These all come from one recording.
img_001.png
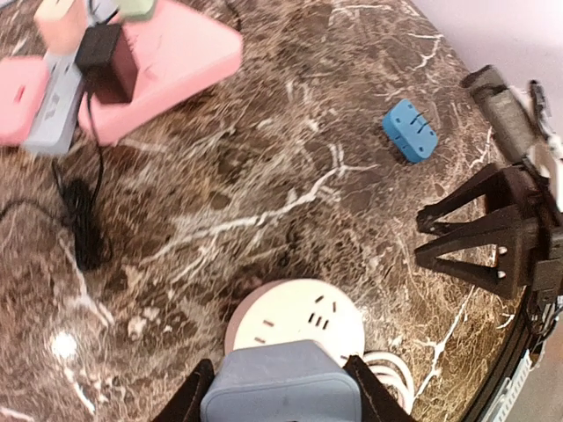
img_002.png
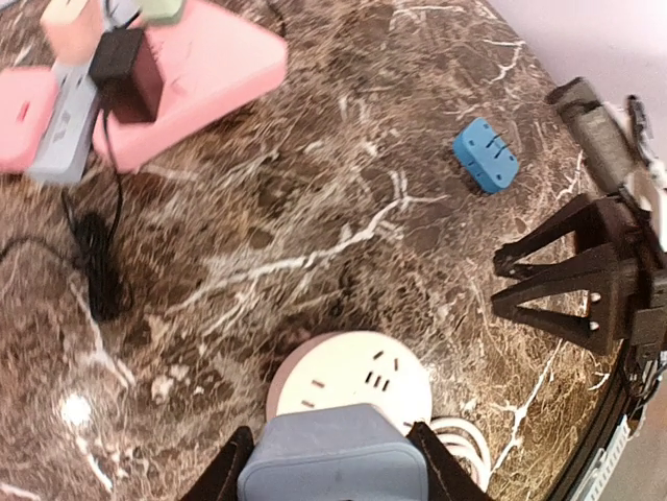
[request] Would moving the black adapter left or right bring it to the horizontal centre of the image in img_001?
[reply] right
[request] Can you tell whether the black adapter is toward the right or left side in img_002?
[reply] left
